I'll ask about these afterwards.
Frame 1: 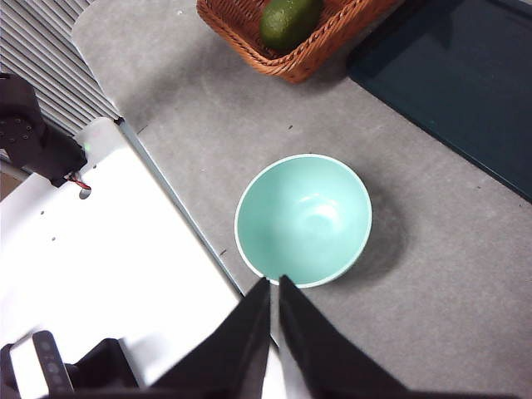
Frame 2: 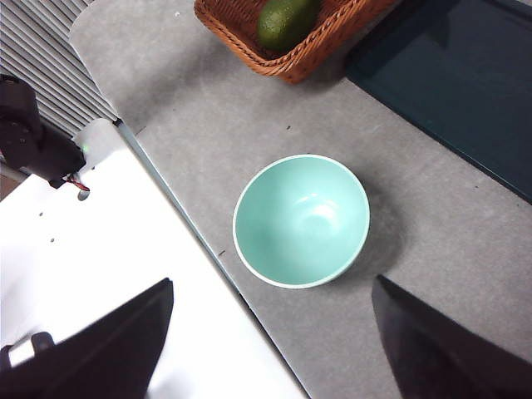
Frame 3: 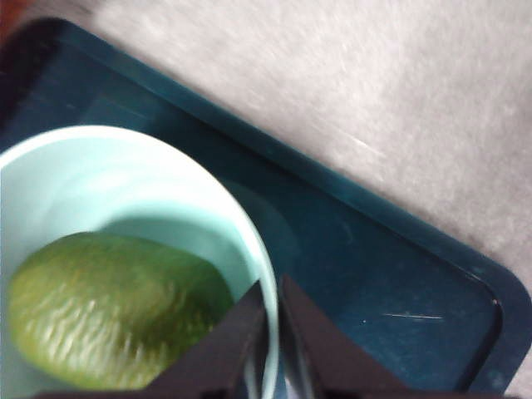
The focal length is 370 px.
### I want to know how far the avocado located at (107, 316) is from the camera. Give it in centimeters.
11.5 cm.

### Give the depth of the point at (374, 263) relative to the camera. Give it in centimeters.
16.1 cm.

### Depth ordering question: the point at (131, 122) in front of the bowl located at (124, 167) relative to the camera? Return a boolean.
False

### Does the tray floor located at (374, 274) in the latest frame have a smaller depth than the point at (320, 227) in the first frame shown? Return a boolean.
True

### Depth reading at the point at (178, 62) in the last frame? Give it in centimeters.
17.8 cm.

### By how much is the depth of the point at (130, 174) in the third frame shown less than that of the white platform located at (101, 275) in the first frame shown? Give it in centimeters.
29.4 cm.

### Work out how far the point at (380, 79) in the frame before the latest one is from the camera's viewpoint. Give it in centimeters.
40.5 cm.

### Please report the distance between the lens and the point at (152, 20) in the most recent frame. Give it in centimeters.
18.1 cm.

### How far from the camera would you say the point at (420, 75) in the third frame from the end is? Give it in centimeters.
39.0 cm.

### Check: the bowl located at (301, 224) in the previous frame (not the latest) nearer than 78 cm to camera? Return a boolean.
True

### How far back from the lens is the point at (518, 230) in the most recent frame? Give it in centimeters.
15.7 cm.

